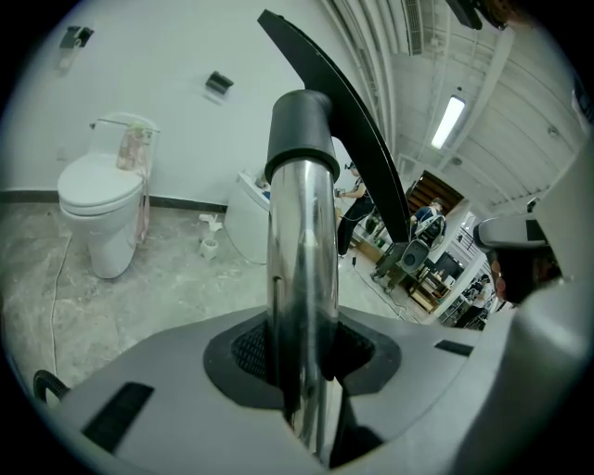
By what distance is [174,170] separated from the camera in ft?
2.656

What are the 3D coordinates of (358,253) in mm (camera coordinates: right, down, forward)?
(1329, 411, 2945)

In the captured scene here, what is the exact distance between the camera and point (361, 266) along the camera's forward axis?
2293 mm

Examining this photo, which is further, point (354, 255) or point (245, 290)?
point (354, 255)

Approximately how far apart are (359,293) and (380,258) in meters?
1.898

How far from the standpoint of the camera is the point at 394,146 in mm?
2479

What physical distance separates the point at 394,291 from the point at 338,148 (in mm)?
2625

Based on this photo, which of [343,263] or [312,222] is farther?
[343,263]

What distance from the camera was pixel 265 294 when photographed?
2.729ft

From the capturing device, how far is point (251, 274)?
0.910 meters

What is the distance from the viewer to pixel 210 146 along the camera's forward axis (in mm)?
894

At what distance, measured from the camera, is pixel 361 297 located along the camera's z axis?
1.405 meters

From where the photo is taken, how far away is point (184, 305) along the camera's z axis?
19.40 inches

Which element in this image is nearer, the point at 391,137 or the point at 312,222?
the point at 312,222

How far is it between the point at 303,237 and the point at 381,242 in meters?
4.216

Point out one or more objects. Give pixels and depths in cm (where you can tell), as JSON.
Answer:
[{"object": "chrome wand", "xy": [299, 241], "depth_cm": 7.5}, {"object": "black nozzle", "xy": [342, 121]}]

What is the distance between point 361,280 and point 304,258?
201.4cm

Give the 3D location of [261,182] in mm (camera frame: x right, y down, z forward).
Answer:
(-281, -401, 1003)
